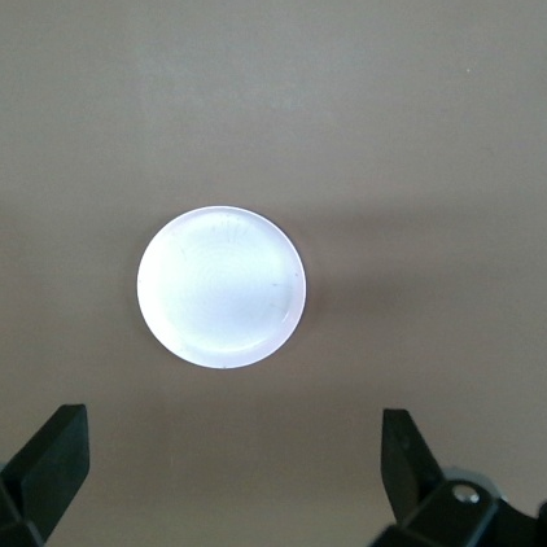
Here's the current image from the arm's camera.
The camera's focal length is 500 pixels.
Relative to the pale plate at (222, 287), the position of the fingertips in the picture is lower.
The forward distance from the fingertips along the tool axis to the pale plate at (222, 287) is 40.3 centimeters.
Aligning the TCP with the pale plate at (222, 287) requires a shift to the left.
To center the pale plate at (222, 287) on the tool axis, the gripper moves 4.3 centimeters left and 4.2 centimeters down.
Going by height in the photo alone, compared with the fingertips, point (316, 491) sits lower.
